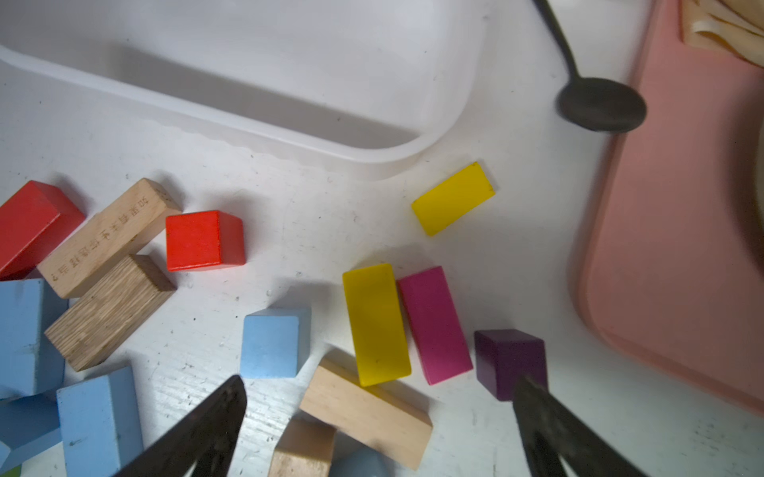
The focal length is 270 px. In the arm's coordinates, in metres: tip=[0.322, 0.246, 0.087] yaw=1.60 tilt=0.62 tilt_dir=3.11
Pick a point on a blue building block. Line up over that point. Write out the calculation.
Blue building block: at (102, 438)
Spot straight below the gripper: (377, 351)
Offset right in the picture ≈ -0.149 m
Offset up in the picture ≈ -0.045 m
Picture right, in the arm's axes = (cos(yaw), sin(yaw)) = (cos(1.60), sin(1.60)) = (-0.029, 1.000)
Picture up, in the arm's axes = (-sin(yaw), cos(yaw)) = (-1.000, -0.029)
Move = offset right * picture right + offset up * picture up = -0.149 * (-0.029, 1.000) + (-0.045) * (-1.000, -0.029) = (0.049, -0.148) m
New position = tip + move = (0.322, 0.246) + (0.049, -0.148) = (0.371, 0.098) m
Distance to move = sqrt(0.049^2 + (-0.148)^2) = 0.156 m
Already lined up (within 0.02 m)? 0.156 >= 0.02, so no
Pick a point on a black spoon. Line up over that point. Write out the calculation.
Black spoon: at (598, 103)
Spot straight below the gripper: (377, 351)
Offset right in the picture ≈ 0.147 m
Offset up in the picture ≈ 0.147 m
Picture right, in the arm's axes = (cos(yaw), sin(yaw)) = (cos(1.60), sin(1.60)) = (-0.029, 1.000)
Picture up, in the arm's axes = (-sin(yaw), cos(yaw)) = (-1.000, -0.029)
Move = offset right * picture right + offset up * picture up = 0.147 * (-0.029, 1.000) + 0.147 * (-1.000, -0.029) = (-0.151, 0.143) m
New position = tip + move = (0.322, 0.246) + (-0.151, 0.143) = (0.171, 0.389) m
Distance to move = sqrt((-0.151)^2 + 0.143^2) = 0.208 m
Already lined up (within 0.02 m)? 0.208 >= 0.02, so no
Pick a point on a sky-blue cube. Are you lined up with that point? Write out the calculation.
Sky-blue cube: at (356, 461)
Spot straight below the gripper: (377, 351)
Offset right in the picture ≈ -0.011 m
Offset up in the picture ≈ -0.061 m
Picture right, in the arm's axes = (cos(yaw), sin(yaw)) = (cos(1.60), sin(1.60)) = (-0.029, 1.000)
Picture up, in the arm's axes = (-sin(yaw), cos(yaw)) = (-1.000, -0.029)
Move = offset right * picture right + offset up * picture up = -0.011 * (-0.029, 1.000) + (-0.061) * (-1.000, -0.029) = (0.061, -0.009) m
New position = tip + move = (0.322, 0.246) + (0.061, -0.009) = (0.383, 0.237) m
Distance to move = sqrt(0.061^2 + (-0.009)^2) = 0.062 m
Lined up (within 0.02 m)? 0.062 >= 0.02, so no
